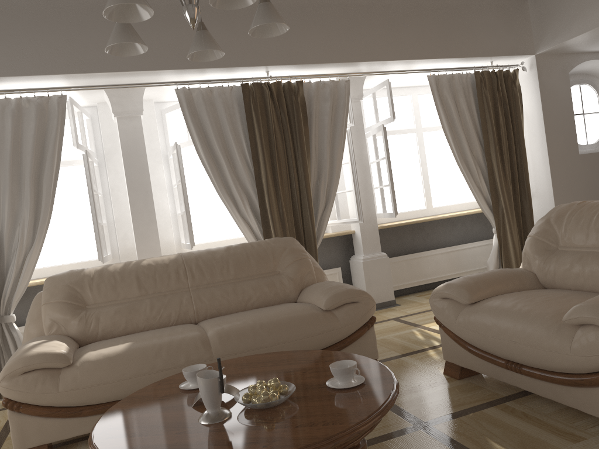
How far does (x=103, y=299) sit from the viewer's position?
328cm

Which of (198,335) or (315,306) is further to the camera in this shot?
(315,306)

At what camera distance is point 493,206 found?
5.16m

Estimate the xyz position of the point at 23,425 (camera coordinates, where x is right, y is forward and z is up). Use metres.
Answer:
(-1.38, 2.60, -1.01)

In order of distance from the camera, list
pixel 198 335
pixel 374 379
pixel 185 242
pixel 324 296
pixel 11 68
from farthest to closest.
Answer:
pixel 185 242
pixel 11 68
pixel 324 296
pixel 198 335
pixel 374 379

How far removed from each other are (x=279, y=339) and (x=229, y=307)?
577 millimetres

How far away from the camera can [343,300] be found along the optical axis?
3177 millimetres

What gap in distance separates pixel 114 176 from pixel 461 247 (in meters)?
3.75

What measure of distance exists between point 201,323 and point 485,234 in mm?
3987

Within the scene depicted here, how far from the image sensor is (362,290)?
324 cm

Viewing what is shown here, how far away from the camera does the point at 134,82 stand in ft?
13.8

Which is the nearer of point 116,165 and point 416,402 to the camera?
point 416,402

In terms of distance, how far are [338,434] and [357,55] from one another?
146 inches

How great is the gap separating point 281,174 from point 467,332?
7.34 feet

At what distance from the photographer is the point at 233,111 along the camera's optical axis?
4.38m

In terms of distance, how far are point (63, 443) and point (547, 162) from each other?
489cm

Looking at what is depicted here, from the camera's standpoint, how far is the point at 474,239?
6022 mm

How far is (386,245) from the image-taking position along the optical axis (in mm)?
5640

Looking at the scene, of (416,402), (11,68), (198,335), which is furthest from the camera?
(11,68)

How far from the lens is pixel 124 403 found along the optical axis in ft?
6.95

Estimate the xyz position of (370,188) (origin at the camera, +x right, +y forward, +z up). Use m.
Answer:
(0.71, 5.19, 0.36)

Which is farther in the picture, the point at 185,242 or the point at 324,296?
the point at 185,242

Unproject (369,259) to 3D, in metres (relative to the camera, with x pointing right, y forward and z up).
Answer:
(0.70, 5.12, -0.34)
